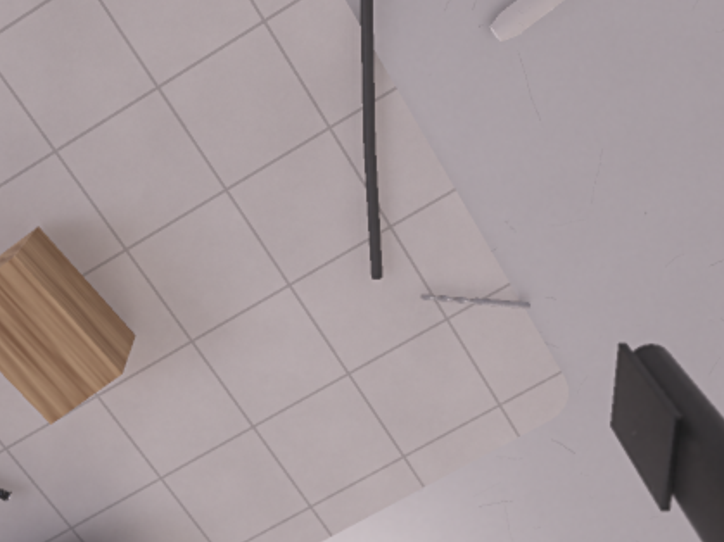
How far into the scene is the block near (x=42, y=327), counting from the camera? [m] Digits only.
0.395
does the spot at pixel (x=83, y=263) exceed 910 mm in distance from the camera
no
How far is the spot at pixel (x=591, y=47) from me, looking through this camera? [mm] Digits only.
413
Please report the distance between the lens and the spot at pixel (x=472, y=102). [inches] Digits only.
16.4
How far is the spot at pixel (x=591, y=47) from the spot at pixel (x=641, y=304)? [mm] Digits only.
127
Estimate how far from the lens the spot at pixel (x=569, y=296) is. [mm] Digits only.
454
